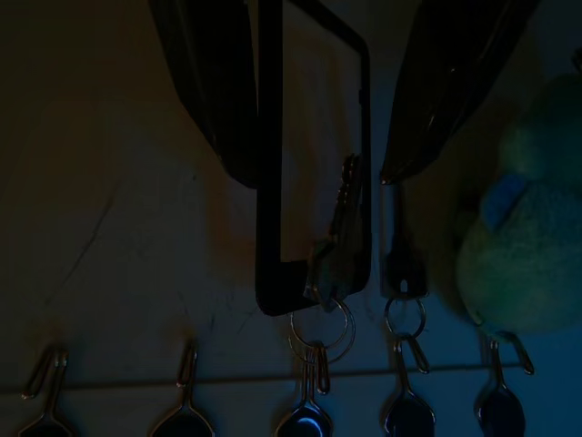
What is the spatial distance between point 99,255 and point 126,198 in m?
0.022

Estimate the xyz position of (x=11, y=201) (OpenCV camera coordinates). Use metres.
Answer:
(-0.095, -0.008, 0.121)

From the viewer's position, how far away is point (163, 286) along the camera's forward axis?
0.412 feet

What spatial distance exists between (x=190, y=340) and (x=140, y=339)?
16mm

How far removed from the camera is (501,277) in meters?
0.120

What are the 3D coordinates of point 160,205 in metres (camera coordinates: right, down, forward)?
(-0.048, -0.007, 0.131)

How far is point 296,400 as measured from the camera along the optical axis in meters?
0.126

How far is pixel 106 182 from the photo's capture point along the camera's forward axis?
129mm

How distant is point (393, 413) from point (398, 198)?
83mm

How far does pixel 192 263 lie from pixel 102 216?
0.116 feet

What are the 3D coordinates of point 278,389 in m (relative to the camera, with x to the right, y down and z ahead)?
(-0.004, 0.057, 0.126)

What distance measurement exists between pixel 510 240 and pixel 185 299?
111mm

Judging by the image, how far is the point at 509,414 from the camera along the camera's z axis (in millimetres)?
138

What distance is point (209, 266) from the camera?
5.15 inches

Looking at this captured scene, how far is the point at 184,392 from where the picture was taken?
0.118 meters

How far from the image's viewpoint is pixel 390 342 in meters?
0.139

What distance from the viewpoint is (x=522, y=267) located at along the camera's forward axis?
0.116 m

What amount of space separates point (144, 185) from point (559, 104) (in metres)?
0.146
